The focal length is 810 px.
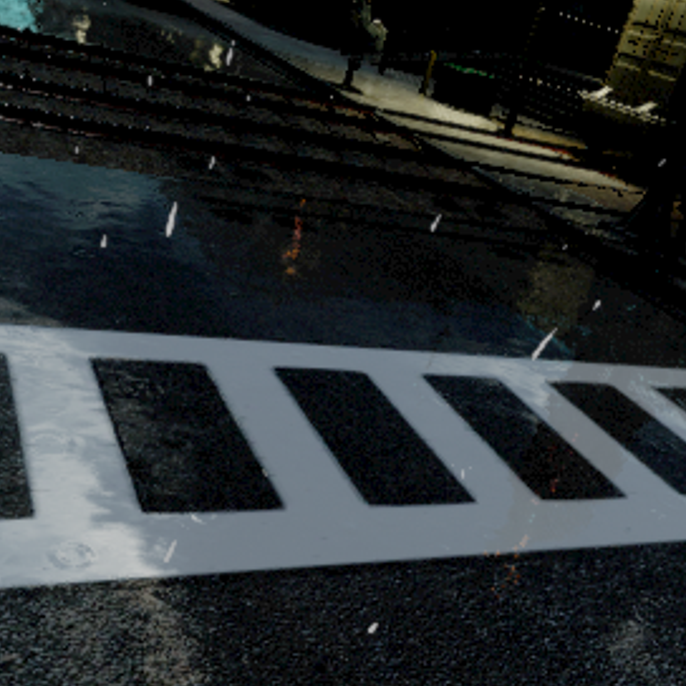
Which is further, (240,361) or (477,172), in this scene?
(477,172)

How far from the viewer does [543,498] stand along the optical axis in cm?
565

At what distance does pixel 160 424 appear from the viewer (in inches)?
205

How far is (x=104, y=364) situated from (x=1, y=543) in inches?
83.9

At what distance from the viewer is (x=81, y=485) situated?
441 centimetres

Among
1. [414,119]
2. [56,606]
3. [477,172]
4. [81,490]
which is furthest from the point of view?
[414,119]

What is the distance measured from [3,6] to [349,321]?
18095 mm

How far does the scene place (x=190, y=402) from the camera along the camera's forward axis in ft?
18.4

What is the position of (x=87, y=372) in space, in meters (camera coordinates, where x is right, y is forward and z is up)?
(-1.78, 5.62, -0.23)

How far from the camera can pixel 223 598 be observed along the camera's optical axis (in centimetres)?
384

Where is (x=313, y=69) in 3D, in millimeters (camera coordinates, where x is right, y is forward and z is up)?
(-870, 24997, 7629)

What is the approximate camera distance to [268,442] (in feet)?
17.6

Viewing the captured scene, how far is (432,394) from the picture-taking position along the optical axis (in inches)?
267

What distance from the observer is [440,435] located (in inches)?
242

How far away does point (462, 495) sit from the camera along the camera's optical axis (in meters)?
5.39

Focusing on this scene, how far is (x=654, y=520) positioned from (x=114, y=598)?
3953 mm

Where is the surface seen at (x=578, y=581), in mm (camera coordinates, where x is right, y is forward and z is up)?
(1444, 4795, -1475)

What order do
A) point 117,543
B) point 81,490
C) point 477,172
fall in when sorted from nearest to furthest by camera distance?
1. point 117,543
2. point 81,490
3. point 477,172

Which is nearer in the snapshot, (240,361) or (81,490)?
(81,490)

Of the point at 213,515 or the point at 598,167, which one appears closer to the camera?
the point at 213,515

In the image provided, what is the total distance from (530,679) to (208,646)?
164 cm

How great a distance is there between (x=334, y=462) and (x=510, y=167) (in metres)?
13.6

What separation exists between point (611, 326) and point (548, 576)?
5.83 meters
